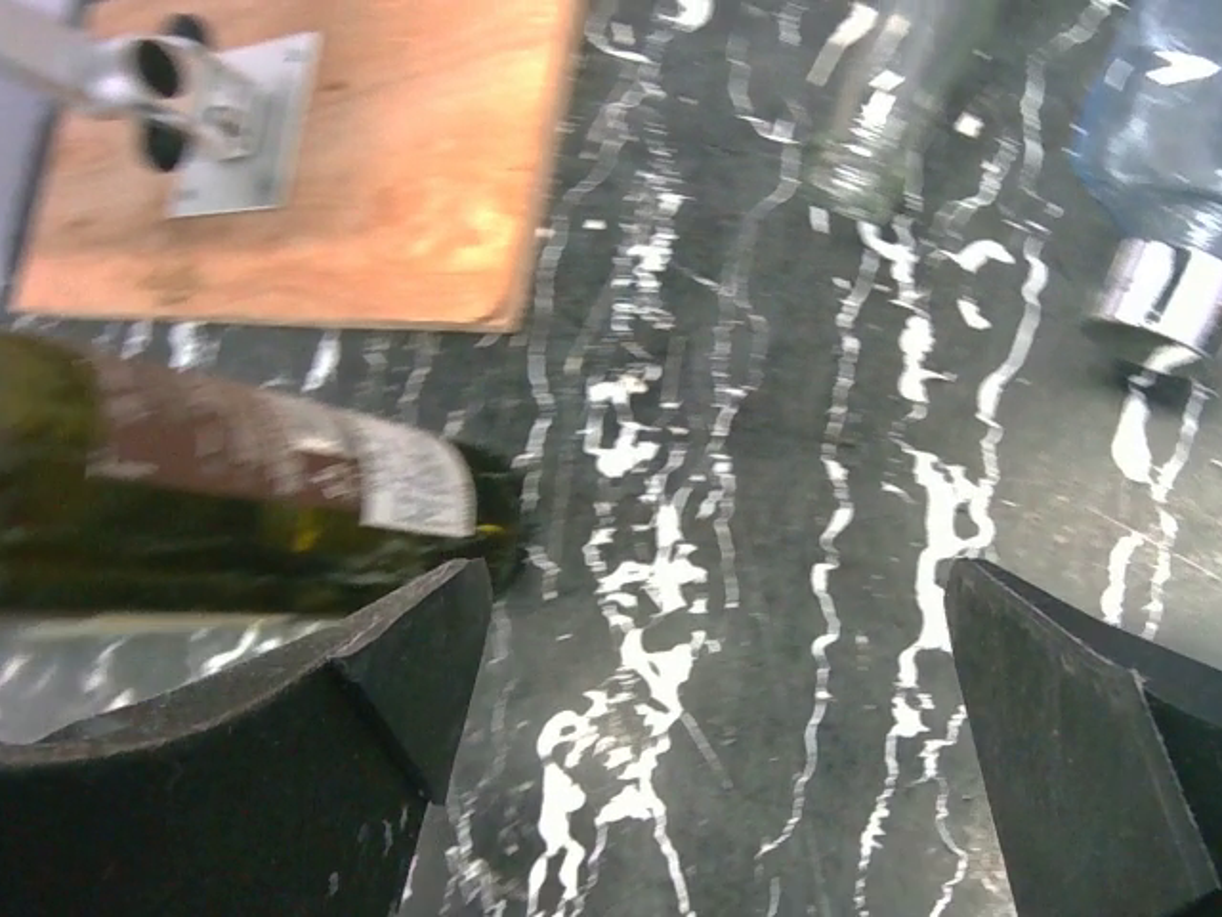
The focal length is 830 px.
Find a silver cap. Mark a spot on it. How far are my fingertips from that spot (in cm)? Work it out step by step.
Where the fingertips would meet: at (716, 573), depth: about 14.9 cm
Silver cap: at (1173, 306), depth: about 19.0 cm
Forward = object depth - fingertip depth = 19.0 - 14.9 = 4.1 cm
Right of the fingertips: about 10.5 cm
Down from the fingertips: about -5.6 cm
Total distance = sqrt(forward^2 + right^2 + down^2) = sqrt(4.1^2 + 10.5^2 + (-5.6)^2) = 12.6 cm
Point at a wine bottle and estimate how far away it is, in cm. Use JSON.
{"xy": [138, 486], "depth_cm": 20.3}
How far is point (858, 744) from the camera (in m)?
0.266
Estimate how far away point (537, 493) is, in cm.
34.1
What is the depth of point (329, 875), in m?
0.089
